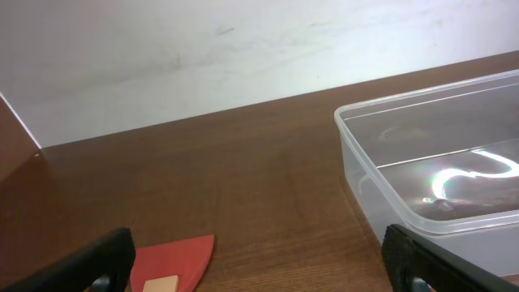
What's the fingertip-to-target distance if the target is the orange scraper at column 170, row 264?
Approx. 228 mm
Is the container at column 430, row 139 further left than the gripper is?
No
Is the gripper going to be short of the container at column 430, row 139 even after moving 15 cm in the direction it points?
Yes
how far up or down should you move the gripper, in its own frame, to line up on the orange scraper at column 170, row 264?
Down 164 mm
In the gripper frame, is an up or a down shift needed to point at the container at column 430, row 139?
Down
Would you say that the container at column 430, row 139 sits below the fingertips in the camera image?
No
